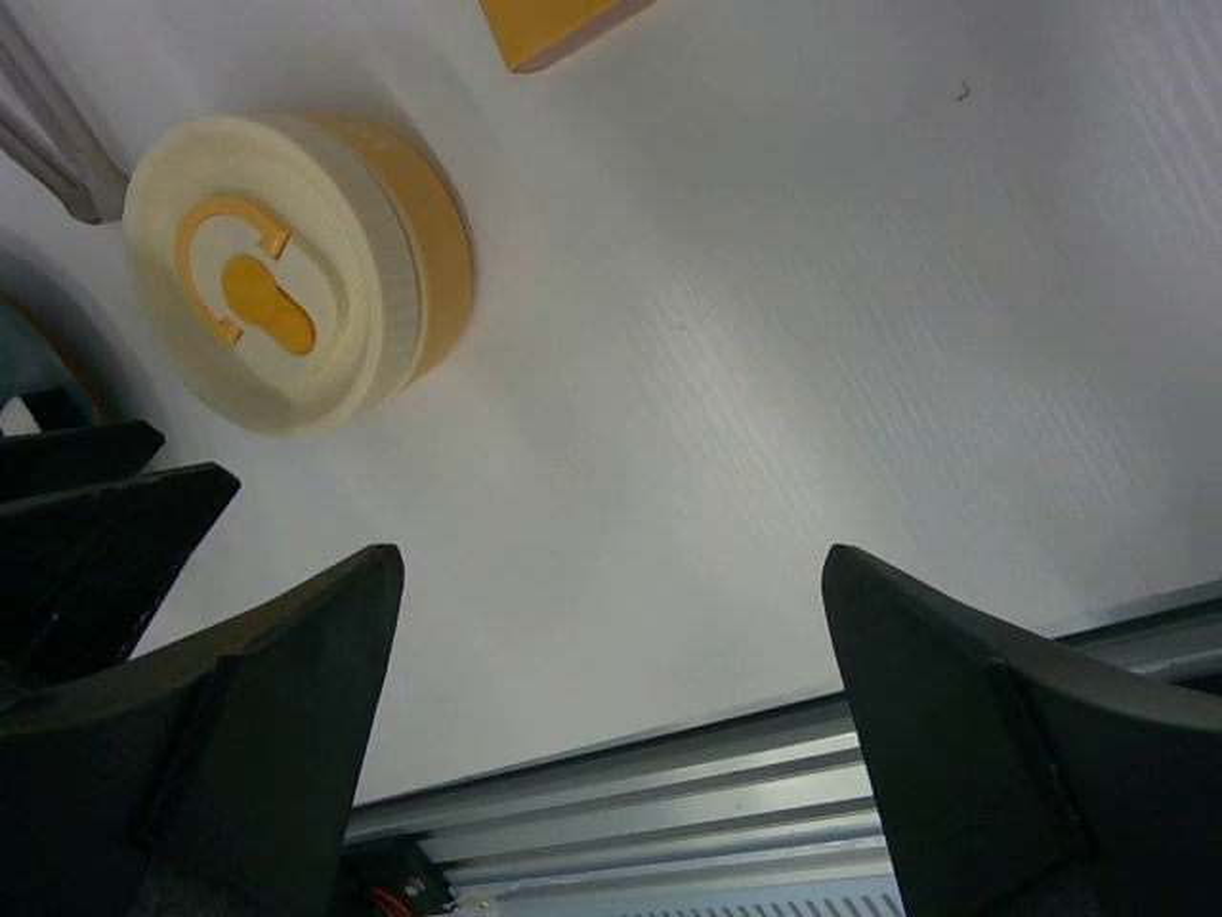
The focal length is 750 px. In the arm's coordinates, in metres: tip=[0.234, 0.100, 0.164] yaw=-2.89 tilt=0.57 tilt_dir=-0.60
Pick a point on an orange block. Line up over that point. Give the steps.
Orange block: pixel (537, 33)
Where the gripper would land: (777, 348)
Error right in the picture ≈ -0.077 m
Error up in the picture ≈ 0.103 m
Picture right, in the arm's axes = (cos(yaw), sin(yaw)) = (cos(-2.89), sin(-2.89)) = (-0.969, -0.249)
Picture up, in the arm's axes = (-sin(yaw), cos(yaw)) = (0.249, -0.969)
Move = error right × picture right + error up × picture up = -0.077 × (-0.969, -0.249) + 0.103 × (0.249, -0.969) = (0.100, -0.081) m
New position = tip + move = (0.234, 0.100) + (0.100, -0.081) = (0.334, 0.019) m
Length of the move = √(0.100² + (-0.081)²) = 0.129 m
Lined up already (within 0.02 m)? 0.129 ≥ 0.02, so no
